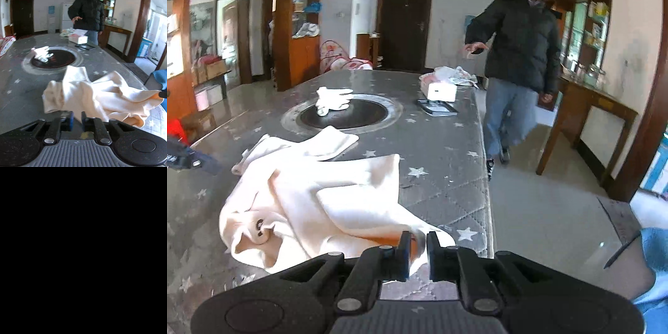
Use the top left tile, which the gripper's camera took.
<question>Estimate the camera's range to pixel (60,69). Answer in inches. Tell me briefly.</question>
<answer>15.2 inches.</answer>
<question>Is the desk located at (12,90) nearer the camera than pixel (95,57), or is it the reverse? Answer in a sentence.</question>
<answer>That's the desk located at (12,90).</answer>
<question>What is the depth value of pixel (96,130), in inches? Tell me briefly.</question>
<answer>Somewhere near 2.8 inches.</answer>
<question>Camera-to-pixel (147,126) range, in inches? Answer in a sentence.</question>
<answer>It's about 9.0 inches away.</answer>
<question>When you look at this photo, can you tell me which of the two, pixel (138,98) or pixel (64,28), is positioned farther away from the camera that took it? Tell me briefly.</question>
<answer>Looks like pixel (64,28).</answer>
